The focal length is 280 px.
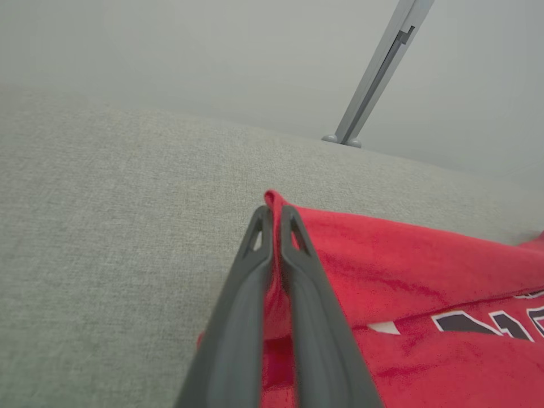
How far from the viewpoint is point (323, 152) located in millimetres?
325

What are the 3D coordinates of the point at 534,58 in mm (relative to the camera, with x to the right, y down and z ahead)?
(574, -320, 558)

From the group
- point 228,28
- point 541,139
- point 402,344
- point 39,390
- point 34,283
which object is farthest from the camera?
point 541,139

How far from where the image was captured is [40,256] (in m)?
0.15

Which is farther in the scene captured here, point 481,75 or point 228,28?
point 481,75

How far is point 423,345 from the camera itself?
0.527 feet

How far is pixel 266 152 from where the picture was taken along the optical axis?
0.948 ft

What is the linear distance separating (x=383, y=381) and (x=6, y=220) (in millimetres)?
223

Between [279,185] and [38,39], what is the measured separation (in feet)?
1.85

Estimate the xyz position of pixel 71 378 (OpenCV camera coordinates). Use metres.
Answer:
(-0.082, 0.071, 0.116)

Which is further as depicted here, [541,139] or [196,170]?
[541,139]

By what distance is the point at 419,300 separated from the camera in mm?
174

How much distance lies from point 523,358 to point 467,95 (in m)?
0.64

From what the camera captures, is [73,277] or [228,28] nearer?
[73,277]

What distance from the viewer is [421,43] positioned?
540 millimetres

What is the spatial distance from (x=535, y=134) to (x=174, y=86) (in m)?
0.90

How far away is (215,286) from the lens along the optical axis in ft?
0.53

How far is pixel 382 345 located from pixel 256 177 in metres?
0.16

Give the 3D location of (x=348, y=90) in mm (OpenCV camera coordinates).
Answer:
(167, -246, 595)

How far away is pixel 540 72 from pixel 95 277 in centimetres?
89.1

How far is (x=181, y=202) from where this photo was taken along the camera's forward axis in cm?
20.2

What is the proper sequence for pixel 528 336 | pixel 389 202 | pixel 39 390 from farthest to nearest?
pixel 389 202 > pixel 528 336 > pixel 39 390

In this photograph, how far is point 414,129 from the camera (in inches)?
26.56
